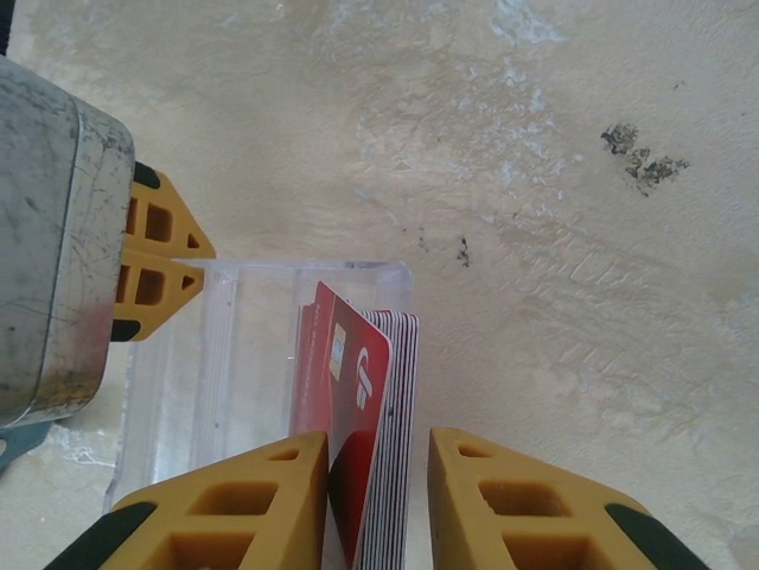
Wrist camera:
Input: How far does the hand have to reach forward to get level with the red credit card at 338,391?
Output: 1.0 cm.
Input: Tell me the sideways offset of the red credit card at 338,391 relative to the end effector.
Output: 0.9 cm left.
